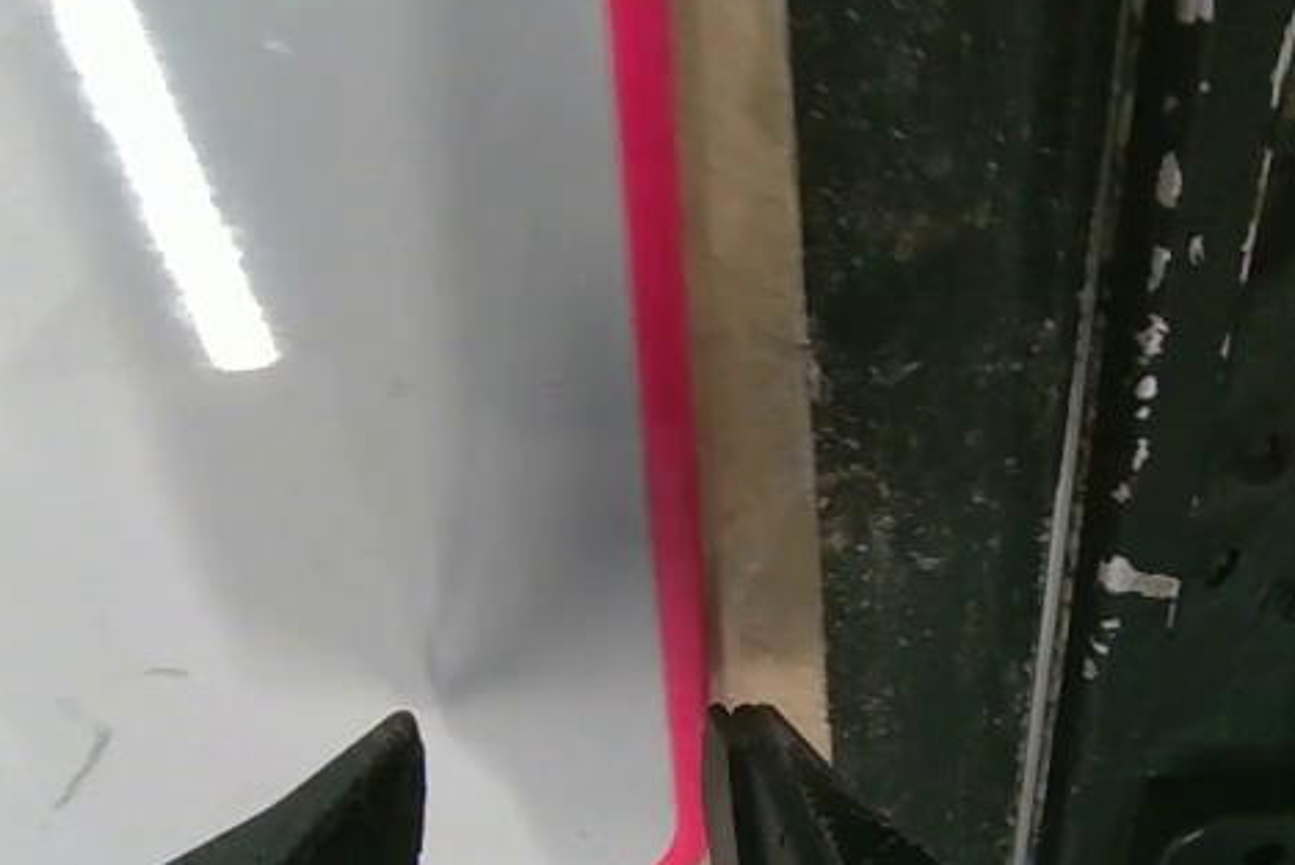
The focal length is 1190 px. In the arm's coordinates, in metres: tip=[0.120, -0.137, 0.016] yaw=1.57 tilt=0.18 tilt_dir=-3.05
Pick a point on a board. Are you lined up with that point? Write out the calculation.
Board: at (12, 407)
Spot straight below the gripper: (587, 677)
Offset right in the picture: about -0.060 m
Offset up in the picture: about 0.042 m
Picture right, in the arm's axes = (cos(yaw), sin(yaw)) = (cos(1.57), sin(1.57)) = (0.001, 1.000)
Picture up, in the arm's axes = (-sin(yaw), cos(yaw)) = (-1.000, 0.001)
Move = offset right * picture right + offset up * picture up = -0.060 * (0.001, 1.000) + 0.042 * (-1.000, 0.001) = (-0.042, -0.060) m
Target = tip + move = (0.120, -0.137) + (-0.042, -0.060) = (0.078, -0.197) m
Length of the move = sqrt((-0.042)^2 + (-0.060)^2) = 0.073 m
Lined up (within 0.02 m)? 0.073 >= 0.02, so no
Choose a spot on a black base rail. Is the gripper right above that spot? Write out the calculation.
Black base rail: at (1257, 407)
Spot straight below the gripper: (587, 677)
Offset right in the picture: about 0.075 m
Offset up in the picture: about 0.041 m
Picture right, in the arm's axes = (cos(yaw), sin(yaw)) = (cos(1.57), sin(1.57)) = (0.001, 1.000)
Picture up, in the arm's axes = (-sin(yaw), cos(yaw)) = (-1.000, 0.001)
Move = offset right * picture right + offset up * picture up = 0.075 * (0.001, 1.000) + 0.041 * (-1.000, 0.001) = (-0.041, 0.075) m
Target = tip + move = (0.120, -0.137) + (-0.041, 0.075) = (0.079, -0.062) m
Length of the move = sqrt((-0.041)^2 + 0.075^2) = 0.085 m
Lined up (within 0.02 m)? 0.085 >= 0.02, so no
